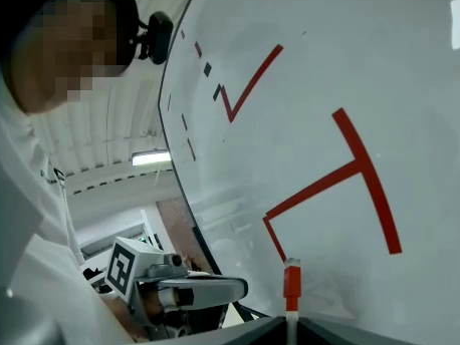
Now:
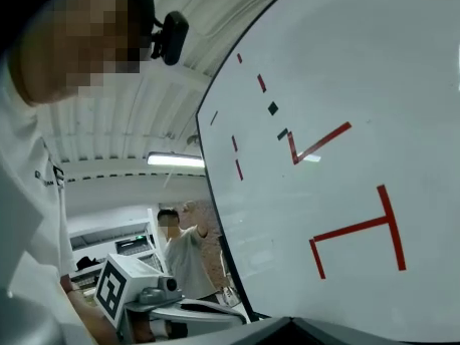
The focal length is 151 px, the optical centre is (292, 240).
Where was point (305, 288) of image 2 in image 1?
[275, 278]
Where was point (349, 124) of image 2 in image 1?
[280, 47]
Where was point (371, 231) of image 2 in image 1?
[337, 188]
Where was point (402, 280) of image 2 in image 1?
[396, 264]
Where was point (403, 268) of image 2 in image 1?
[396, 249]
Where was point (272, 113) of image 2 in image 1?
[207, 75]
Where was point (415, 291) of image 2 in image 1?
[418, 283]
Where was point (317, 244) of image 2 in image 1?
[272, 221]
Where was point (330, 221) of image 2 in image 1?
[281, 185]
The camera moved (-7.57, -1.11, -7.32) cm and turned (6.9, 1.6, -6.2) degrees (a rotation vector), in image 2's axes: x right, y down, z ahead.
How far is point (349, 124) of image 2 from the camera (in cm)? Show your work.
Same point in image 1: (280, 47)
Lens distortion: too large to triangulate
Depth ≈ 18.1 cm
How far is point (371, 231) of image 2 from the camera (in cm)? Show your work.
Same point in image 1: (337, 188)
Lens distortion: too large to triangulate
Depth ≈ 20.7 cm
